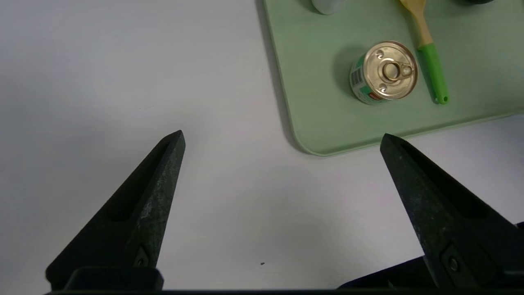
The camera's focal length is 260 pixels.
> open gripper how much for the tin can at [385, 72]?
7 centimetres.
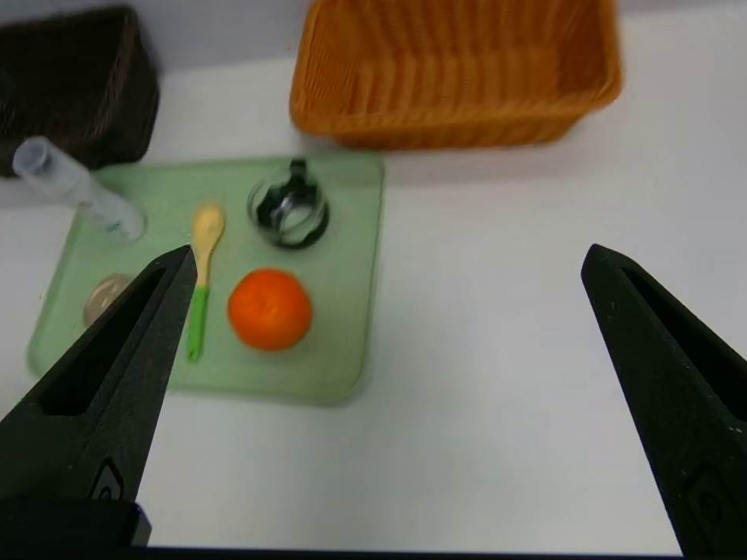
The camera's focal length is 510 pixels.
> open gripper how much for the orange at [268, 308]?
7 centimetres.
